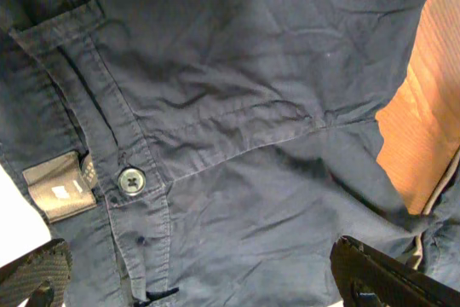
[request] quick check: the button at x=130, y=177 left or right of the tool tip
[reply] Left
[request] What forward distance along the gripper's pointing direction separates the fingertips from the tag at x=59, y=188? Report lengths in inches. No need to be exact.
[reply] Around 3in
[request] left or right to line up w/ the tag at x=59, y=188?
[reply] Left
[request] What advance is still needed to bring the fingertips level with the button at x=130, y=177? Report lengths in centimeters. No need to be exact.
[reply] Around 9cm
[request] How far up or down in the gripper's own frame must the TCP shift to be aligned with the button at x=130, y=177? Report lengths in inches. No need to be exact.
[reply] Down: 1in
